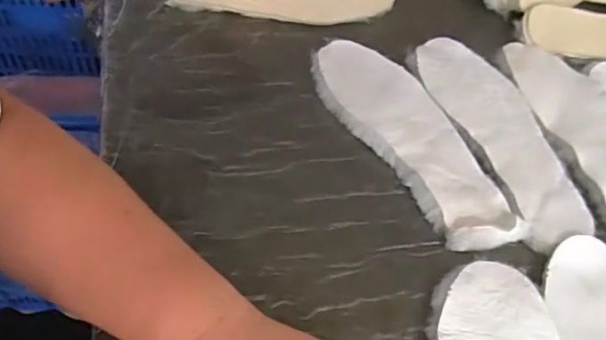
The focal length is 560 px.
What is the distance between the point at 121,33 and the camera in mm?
612

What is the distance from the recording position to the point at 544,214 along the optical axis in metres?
0.49

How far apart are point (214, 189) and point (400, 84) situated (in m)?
0.23

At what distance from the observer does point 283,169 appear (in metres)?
0.52

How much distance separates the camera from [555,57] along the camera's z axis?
0.64m

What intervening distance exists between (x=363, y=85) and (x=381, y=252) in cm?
18.8

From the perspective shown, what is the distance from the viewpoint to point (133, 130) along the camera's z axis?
535mm

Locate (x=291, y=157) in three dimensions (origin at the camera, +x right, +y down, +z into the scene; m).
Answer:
(-0.011, -0.011, 0.528)

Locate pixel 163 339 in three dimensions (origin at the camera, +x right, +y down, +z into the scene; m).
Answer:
(-0.068, 0.083, 0.270)

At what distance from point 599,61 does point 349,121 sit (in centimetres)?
32.0

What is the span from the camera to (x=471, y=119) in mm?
558

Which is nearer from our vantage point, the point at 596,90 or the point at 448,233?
the point at 448,233

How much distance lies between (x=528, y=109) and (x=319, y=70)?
222 mm

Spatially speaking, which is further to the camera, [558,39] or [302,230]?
[558,39]

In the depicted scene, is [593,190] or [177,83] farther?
[177,83]

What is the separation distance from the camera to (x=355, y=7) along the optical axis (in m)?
0.67

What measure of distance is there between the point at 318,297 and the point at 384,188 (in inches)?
5.16

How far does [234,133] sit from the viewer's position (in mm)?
539

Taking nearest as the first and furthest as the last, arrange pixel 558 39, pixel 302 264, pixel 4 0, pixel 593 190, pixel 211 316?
pixel 211 316, pixel 302 264, pixel 593 190, pixel 558 39, pixel 4 0

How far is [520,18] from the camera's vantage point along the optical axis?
2.215ft

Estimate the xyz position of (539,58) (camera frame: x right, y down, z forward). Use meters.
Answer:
(0.272, -0.128, 0.638)

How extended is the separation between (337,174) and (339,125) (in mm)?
62

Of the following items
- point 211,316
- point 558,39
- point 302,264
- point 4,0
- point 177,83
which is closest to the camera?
point 211,316
